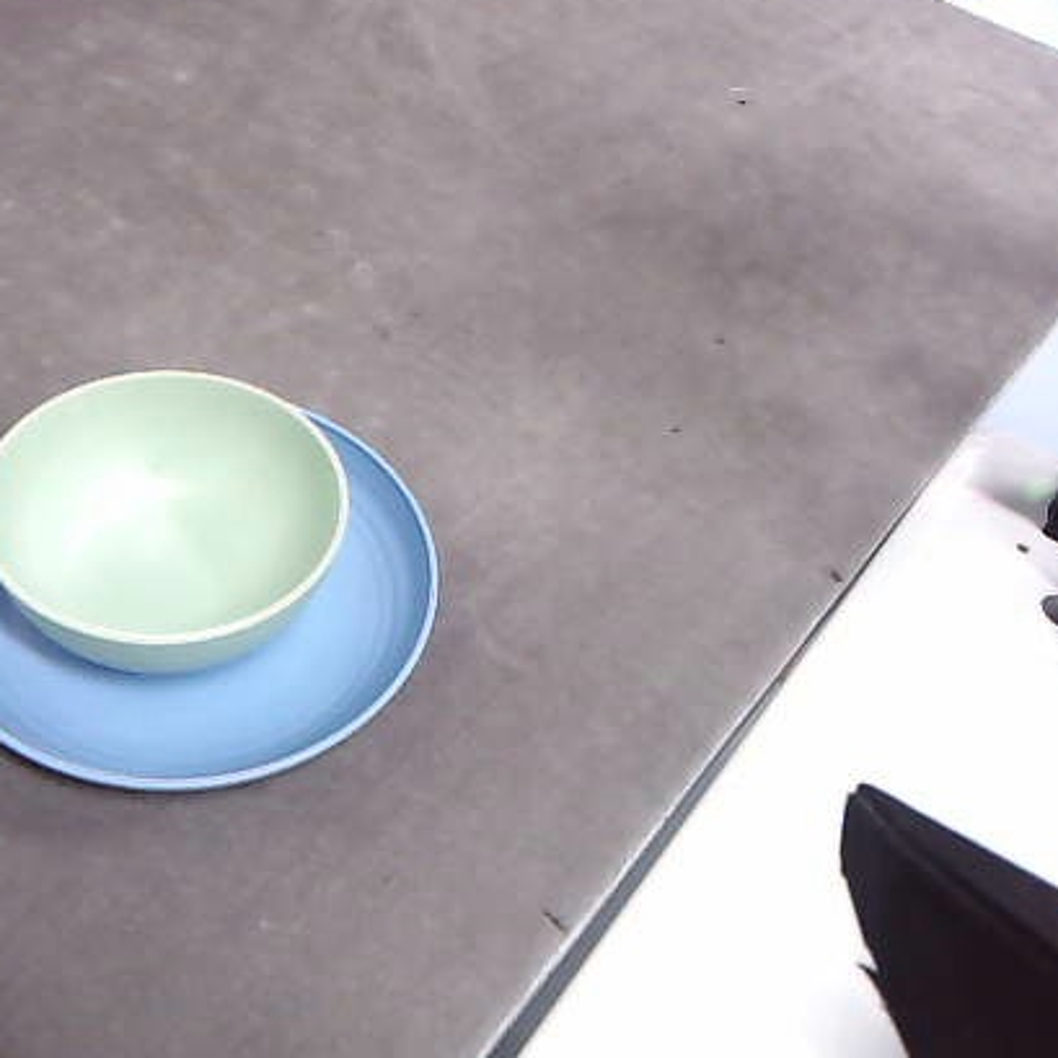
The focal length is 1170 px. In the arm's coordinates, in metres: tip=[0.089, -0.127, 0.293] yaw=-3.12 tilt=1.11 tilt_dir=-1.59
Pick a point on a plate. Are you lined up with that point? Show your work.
Plate: at (355, 673)
Going straight down, the gripper lands: below the picture
Error right in the picture: about -0.002 m
Error up in the picture: about 0.216 m
Picture right, in the arm's axes = (cos(yaw), sin(yaw)) = (cos(-3.12), sin(-3.12)) = (-1.000, -0.022)
Picture up, in the arm's axes = (-sin(yaw), cos(yaw)) = (0.022, -1.000)
Move = error right * picture right + error up * picture up = -0.002 * (-1.000, -0.022) + 0.216 * (0.022, -1.000) = (0.007, -0.216) m
New position = tip + move = (0.089, -0.127) + (0.007, -0.216) = (0.096, -0.343) m
Length of the move = sqrt(0.007^2 + (-0.216)^2) = 0.216 m
Lined up (within 0.02 m)? 0.216 >= 0.02, so no
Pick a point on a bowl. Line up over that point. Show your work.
Bowl: at (161, 513)
Going straight down, the gripper lands: below the picture
Error right in the picture: about -0.088 m
Error up in the picture: about 0.290 m
Picture right, in the arm's axes = (cos(yaw), sin(yaw)) = (cos(-3.12), sin(-3.12)) = (-1.000, -0.022)
Picture up, in the arm's axes = (-sin(yaw), cos(yaw)) = (0.022, -1.000)
Move = error right * picture right + error up * picture up = -0.088 * (-1.000, -0.022) + 0.290 * (0.022, -1.000) = (0.094, -0.288) m
New position = tip + move = (0.089, -0.127) + (0.094, -0.288) = (0.183, -0.415) m
Length of the move = sqrt(0.094^2 + (-0.288)^2) = 0.303 m
Already lined up (within 0.02 m)? 0.303 >= 0.02, so no
